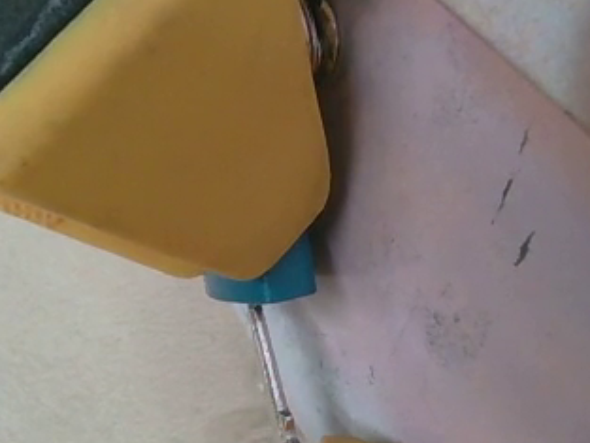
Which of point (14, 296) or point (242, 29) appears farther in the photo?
point (14, 296)

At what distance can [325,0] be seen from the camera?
8.9 centimetres

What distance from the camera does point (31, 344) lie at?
21.7 cm

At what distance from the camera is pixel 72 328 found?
21.8cm

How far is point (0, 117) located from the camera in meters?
0.060

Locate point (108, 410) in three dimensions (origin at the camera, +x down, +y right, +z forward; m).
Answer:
(0.051, -0.051, 0.204)

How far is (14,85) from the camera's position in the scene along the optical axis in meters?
0.061

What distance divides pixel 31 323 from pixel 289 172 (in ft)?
0.528

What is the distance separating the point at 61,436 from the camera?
20.1 cm

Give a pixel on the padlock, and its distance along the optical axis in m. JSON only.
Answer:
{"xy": [268, 278], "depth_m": 0.094}

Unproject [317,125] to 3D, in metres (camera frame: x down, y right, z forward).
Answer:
(-0.011, 0.003, 0.084)

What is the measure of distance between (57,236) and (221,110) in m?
0.179

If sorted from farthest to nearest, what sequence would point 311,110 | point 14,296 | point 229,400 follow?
point 14,296
point 229,400
point 311,110

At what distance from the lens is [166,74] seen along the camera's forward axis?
66 millimetres

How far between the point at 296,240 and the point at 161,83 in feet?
0.107

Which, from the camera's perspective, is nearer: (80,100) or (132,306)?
(80,100)

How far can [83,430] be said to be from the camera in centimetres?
20.1

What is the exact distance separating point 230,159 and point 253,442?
0.134m

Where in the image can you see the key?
(272,370)
